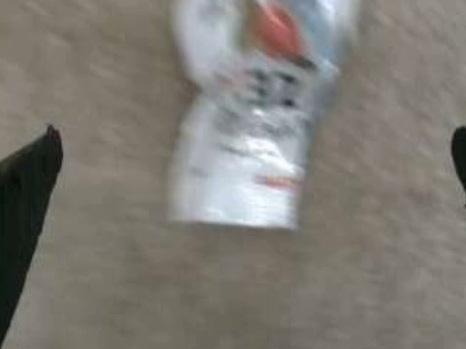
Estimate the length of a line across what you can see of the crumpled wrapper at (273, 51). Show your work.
Real size ~ 6.4 cm
Endpoints: (178, 50), (346, 53)
Apparent size = sqrt((346 - 178)**2 + (53 - 50)**2) = 168 px
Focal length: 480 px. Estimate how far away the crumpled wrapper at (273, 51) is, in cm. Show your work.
Depth = focal length * real size / apparent size = 480 * 6.4 / 168 = 18.3 cm
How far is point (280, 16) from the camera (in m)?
0.170
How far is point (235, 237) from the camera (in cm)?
18.7
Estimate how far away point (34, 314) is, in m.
0.197
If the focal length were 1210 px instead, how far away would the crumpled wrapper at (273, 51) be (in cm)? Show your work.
Depth = focal length * real size / apparent size = 1210 * 6.4 / 168 = 46.1 cm
